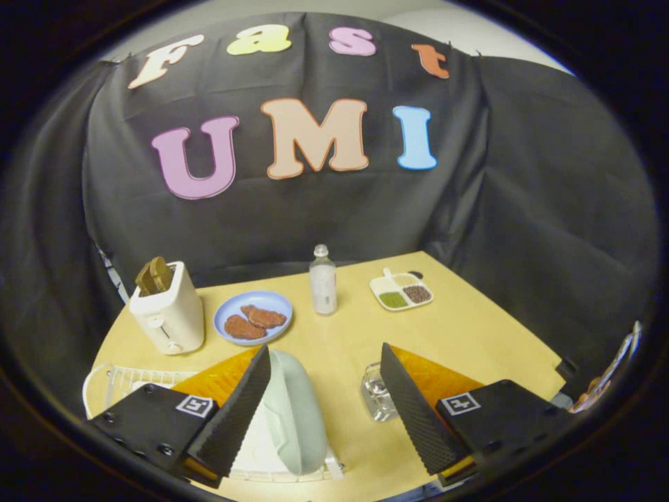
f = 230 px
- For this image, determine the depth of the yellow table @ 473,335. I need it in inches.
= 18.6
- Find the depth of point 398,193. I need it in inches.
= 36.1
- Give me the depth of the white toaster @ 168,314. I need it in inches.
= 13.4
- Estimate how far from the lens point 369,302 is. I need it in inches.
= 24.9
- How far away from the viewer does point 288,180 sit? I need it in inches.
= 30.2
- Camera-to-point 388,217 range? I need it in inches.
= 37.2
